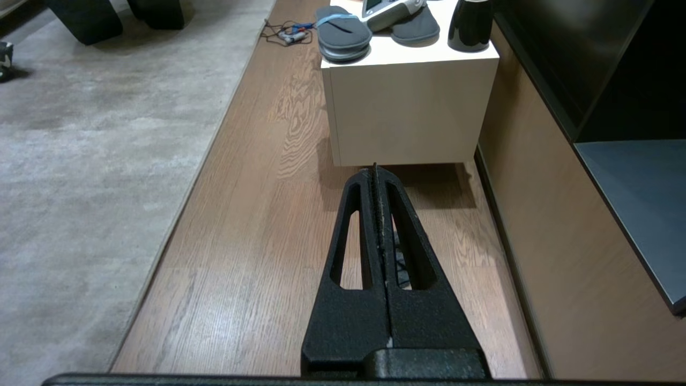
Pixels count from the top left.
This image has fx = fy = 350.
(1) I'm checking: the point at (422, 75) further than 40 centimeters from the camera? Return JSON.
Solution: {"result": true}
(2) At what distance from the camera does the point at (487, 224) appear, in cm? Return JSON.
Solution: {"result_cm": 93.0}
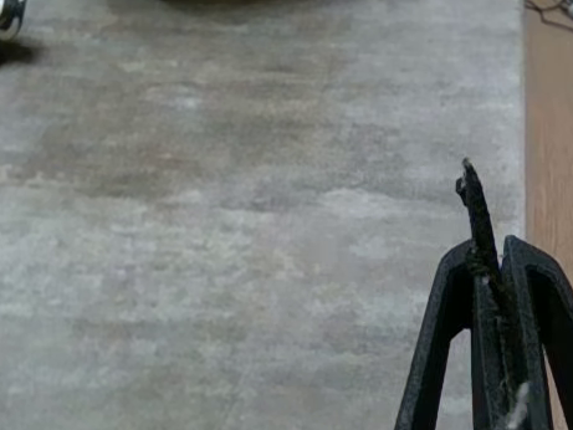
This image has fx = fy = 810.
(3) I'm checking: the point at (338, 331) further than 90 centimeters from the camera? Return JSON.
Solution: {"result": true}
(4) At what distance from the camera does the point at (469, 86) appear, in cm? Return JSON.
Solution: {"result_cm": 176.0}
